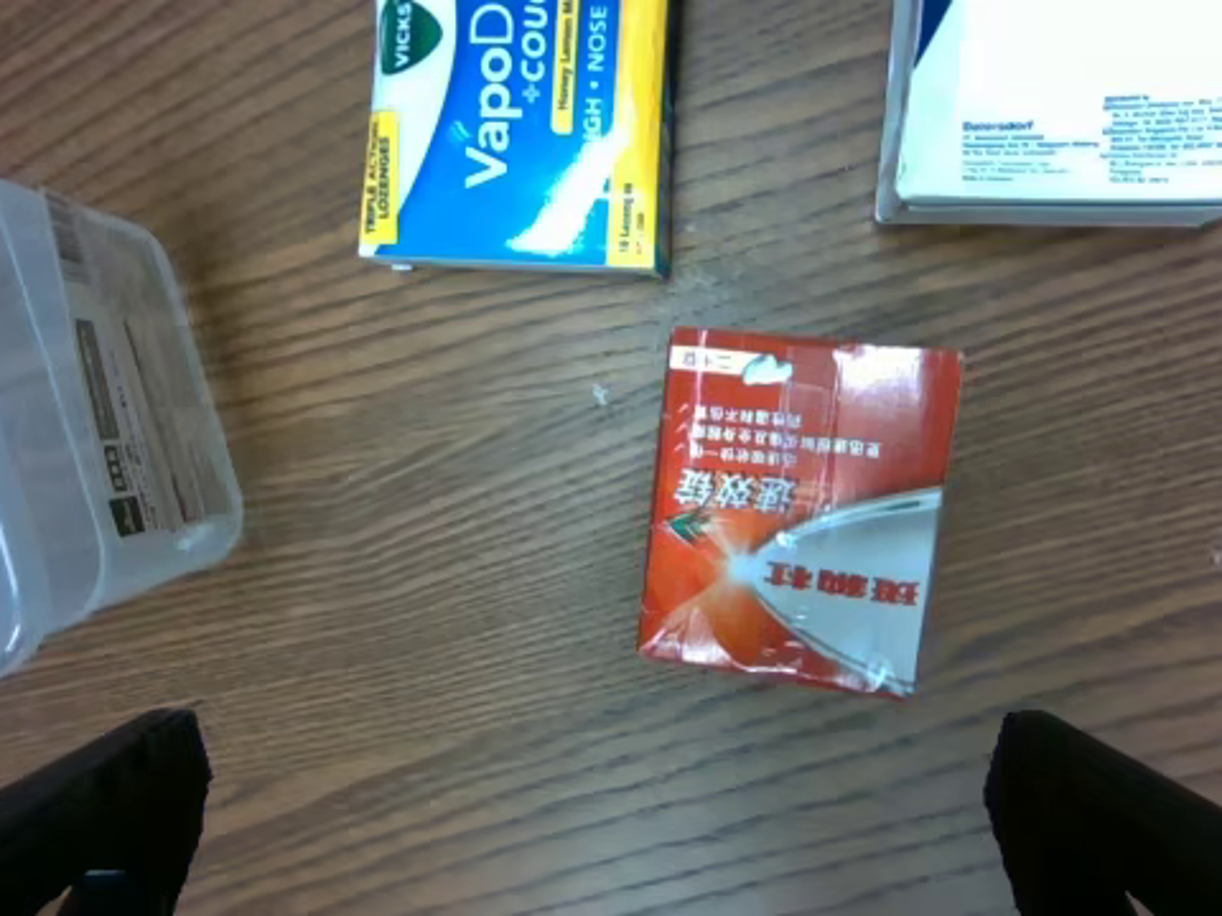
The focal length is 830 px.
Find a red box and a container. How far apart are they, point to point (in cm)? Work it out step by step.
Red box: at (805, 421), depth: about 20.2 cm
Container: at (8, 484), depth: about 17.0 cm
Difference across the image: about 17.4 cm
Depth difference = 20.2 - 17.0 = 3.2 cm
Distance = sqrt(difference across the image^2 + depth difference^2) = sqrt(17.4^2 + 3.2^2) = 17.7 cm
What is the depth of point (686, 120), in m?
0.231
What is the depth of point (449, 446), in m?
0.252
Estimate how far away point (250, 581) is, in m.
0.268
